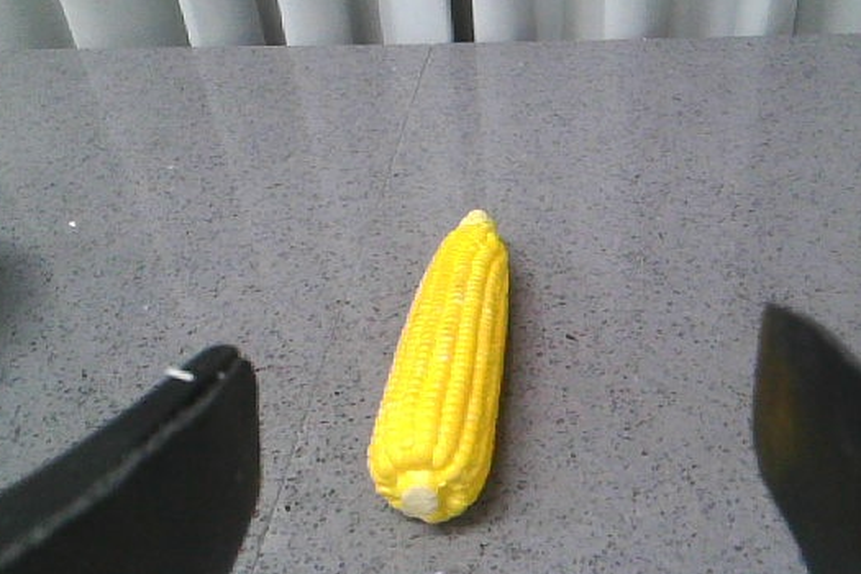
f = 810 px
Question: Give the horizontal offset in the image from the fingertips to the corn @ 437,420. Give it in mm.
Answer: Maybe 26mm to the left.

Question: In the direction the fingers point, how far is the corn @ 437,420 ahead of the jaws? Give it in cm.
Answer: 16.1cm more.

